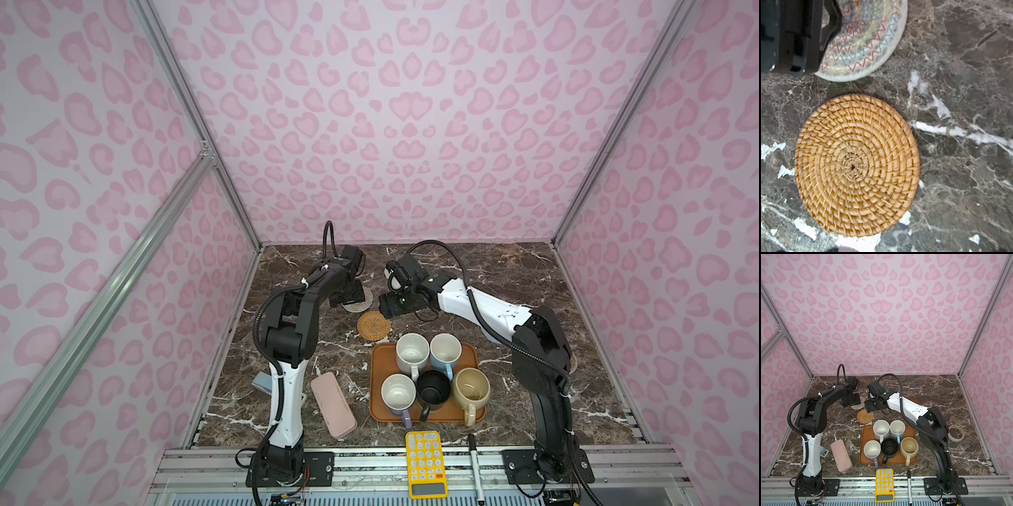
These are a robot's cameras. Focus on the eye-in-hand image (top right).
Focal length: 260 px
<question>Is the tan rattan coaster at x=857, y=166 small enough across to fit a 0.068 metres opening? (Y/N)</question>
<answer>N</answer>
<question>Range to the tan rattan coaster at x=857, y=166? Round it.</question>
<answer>20 centimetres</answer>
